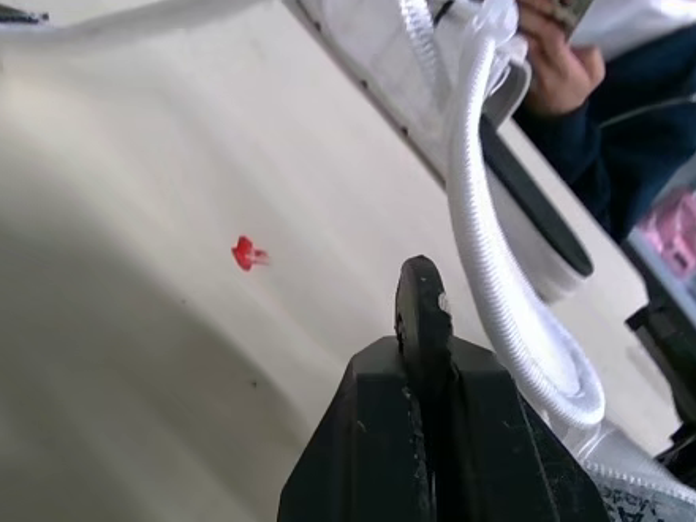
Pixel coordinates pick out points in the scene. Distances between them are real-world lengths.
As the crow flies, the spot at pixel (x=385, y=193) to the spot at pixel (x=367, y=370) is 21.3cm.
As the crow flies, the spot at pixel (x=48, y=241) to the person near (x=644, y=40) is 92.7cm.
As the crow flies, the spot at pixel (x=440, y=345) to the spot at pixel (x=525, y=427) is 1.6cm.
